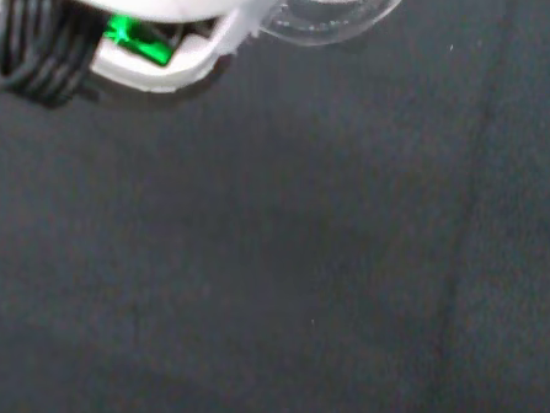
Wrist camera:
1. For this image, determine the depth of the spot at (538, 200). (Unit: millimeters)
253 millimeters
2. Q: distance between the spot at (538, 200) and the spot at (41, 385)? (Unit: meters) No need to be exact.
0.17 meters
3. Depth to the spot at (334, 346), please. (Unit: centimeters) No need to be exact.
22 centimeters
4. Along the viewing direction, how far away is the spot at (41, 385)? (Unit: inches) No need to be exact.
8 inches
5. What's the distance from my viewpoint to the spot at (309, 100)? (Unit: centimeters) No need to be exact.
27 centimeters
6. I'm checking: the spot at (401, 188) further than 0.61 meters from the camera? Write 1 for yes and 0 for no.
0
